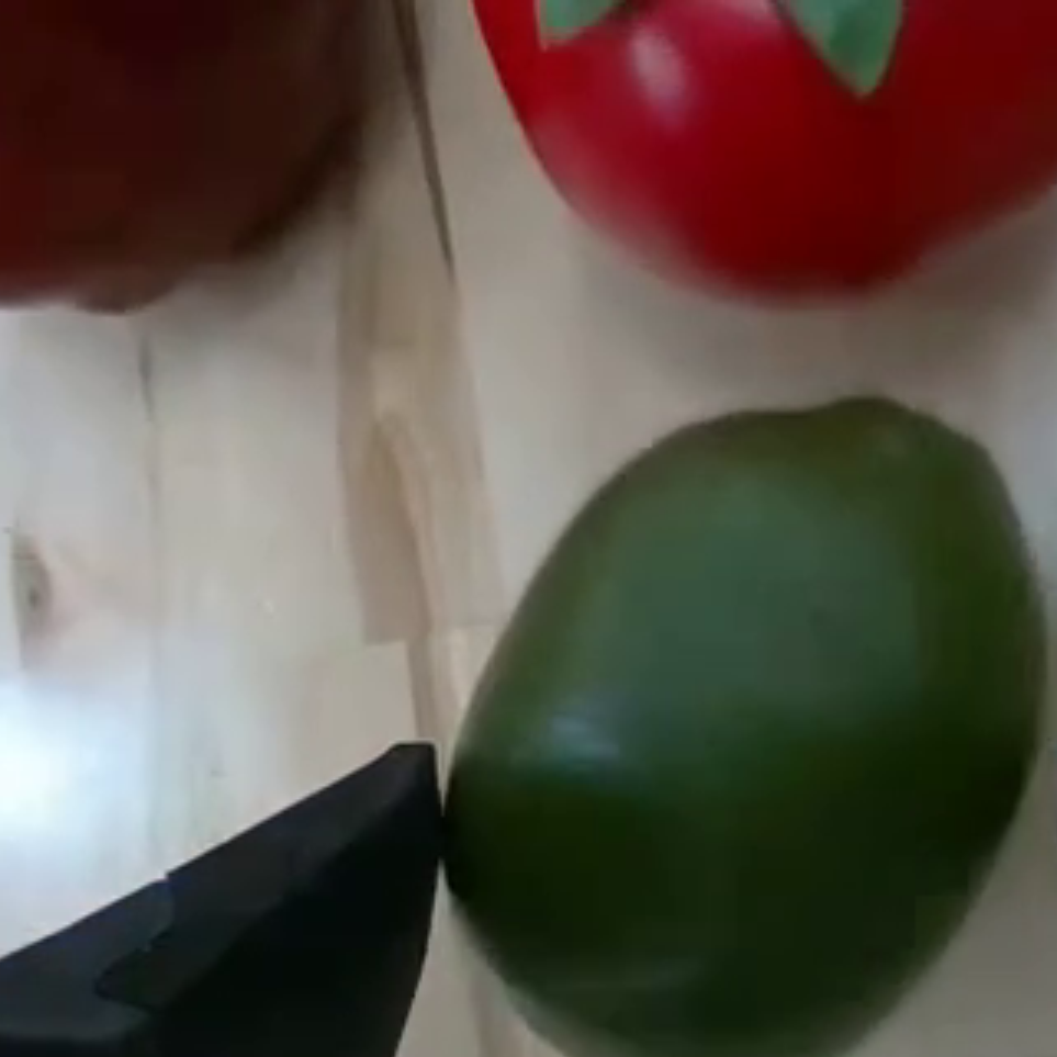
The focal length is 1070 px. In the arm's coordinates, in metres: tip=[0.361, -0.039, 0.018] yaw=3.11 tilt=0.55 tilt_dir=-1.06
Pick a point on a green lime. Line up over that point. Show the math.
Green lime: pixel (752, 742)
Going straight down, the gripper lands at: (759, 788)
Gap right in the image ≈ 0.004 m
Gap up in the image ≈ 0.005 m
Image right, in the arm's axes = (cos(yaw), sin(yaw)) = (cos(3.11), sin(3.11)) = (-1.000, 0.032)
Image up, in the arm's axes = (-sin(yaw), cos(yaw)) = (-0.032, -1.000)
Move = gap right · image right + gap up · image up = 0.004 · (-1.000, 0.032) + 0.005 · (-0.032, -1.000) = (-0.004, -0.005) m
Goal = tip + move = (0.361, -0.039) + (-0.004, -0.005) = (0.357, -0.044) m
Length of the move = √((-0.004)² + (-0.005)²) = 0.006 m
Lined up before moving (within 0.02 m)? 0.006 < 0.02, so yes
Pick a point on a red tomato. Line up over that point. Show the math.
Red tomato: pixel (824, 133)
Going straight down, the gripper lands at: (759, 788)
Gap right in the image ≈ 0.012 m
Gap up in the image ≈ 0.054 m
Image right, in the arm's axes = (cos(yaw), sin(yaw)) = (cos(3.11), sin(3.11)) = (-1.000, 0.032)
Image up, in the arm's axes = (-sin(yaw), cos(yaw)) = (-0.032, -1.000)
Move = gap right · image right + gap up · image up = 0.012 · (-1.000, 0.032) + 0.054 · (-0.032, -1.000) = (-0.014, -0.054) m
Goal = tip + move = (0.361, -0.039) + (-0.014, -0.054) = (0.347, -0.093) m
Length of the move = √((-0.014)² + (-0.054)²) = 0.056 m
Lined up before moving (within 0.02 m)? 0.056 ≥ 0.02, so no
